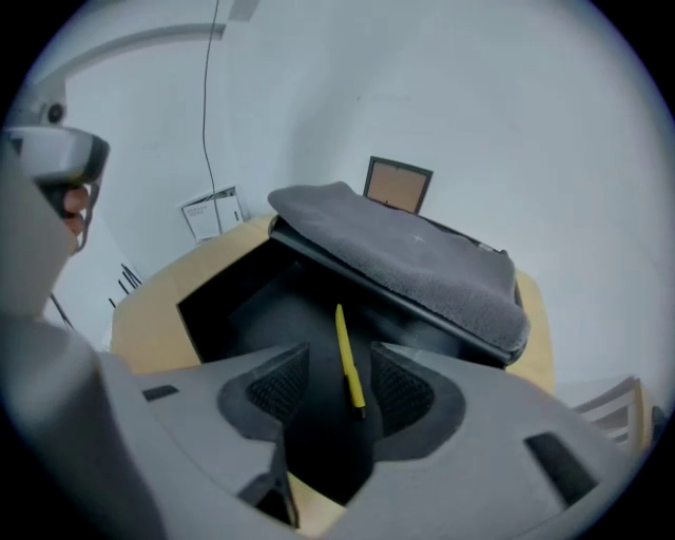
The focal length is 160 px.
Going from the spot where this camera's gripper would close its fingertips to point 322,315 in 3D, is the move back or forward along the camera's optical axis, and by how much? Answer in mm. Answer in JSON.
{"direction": "forward", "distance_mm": 52}

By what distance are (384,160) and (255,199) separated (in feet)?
2.583

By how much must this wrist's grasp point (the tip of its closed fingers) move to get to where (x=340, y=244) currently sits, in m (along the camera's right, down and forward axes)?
(0.008, -0.071, 0.018)

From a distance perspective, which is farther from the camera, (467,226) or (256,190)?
(256,190)

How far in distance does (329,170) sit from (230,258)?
1.253ft

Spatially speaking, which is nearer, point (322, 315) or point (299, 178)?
point (322, 315)

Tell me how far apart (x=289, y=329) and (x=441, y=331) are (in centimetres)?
13.3

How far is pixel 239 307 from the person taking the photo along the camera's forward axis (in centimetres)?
16.0

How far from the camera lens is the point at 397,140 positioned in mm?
282

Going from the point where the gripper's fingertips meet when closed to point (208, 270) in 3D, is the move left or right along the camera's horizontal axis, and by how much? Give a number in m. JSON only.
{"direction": "left", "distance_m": 0.190}

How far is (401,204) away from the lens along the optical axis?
0.342 metres

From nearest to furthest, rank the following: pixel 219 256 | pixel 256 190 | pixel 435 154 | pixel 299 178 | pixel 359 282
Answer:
1. pixel 359 282
2. pixel 219 256
3. pixel 435 154
4. pixel 299 178
5. pixel 256 190

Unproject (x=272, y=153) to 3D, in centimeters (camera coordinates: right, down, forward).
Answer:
(-27.2, -47.3, 55.1)

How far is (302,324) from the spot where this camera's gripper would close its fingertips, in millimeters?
55

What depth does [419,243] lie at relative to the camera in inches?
5.19

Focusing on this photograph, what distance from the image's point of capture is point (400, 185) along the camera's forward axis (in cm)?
32.3

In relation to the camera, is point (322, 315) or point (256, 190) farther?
point (256, 190)

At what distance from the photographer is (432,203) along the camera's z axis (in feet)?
1.005

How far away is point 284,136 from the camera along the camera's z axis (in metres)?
0.465

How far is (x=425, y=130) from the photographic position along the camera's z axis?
23.4cm

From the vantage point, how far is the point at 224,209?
2.121ft

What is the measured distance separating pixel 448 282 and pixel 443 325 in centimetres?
2.9

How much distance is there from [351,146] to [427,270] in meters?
0.404

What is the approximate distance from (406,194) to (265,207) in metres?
0.750

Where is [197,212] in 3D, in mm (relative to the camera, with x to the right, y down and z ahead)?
(-679, -265, 599)

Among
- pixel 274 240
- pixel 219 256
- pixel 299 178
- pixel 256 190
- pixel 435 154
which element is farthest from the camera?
pixel 256 190

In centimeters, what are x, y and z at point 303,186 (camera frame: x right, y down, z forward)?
(-4.1, -9.4, 17.0)
